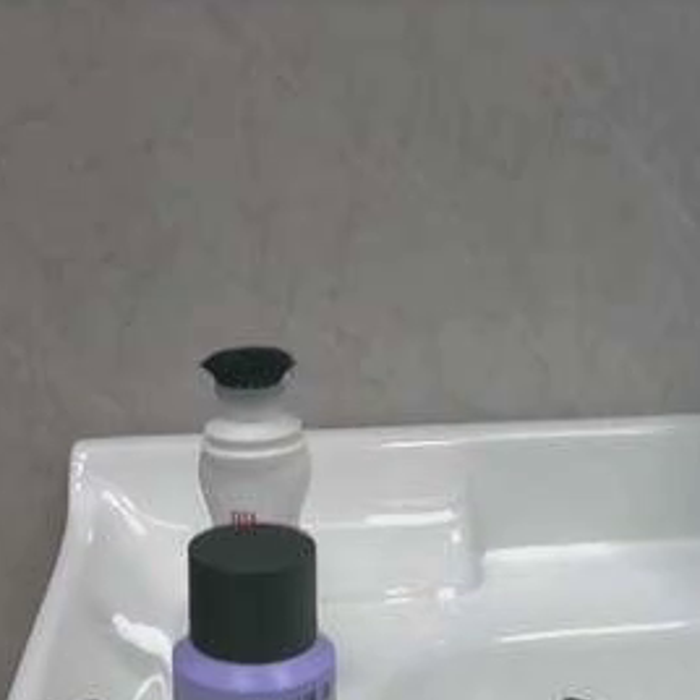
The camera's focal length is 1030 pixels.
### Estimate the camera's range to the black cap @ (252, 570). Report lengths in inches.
10.3 in from the camera.

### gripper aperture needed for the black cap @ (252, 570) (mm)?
About 33 mm.

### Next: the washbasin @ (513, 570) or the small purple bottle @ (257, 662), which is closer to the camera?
The small purple bottle is nearer.

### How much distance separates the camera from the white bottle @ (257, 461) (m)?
Roughly 0.382 m.

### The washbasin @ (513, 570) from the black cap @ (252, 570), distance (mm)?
327 mm or so.

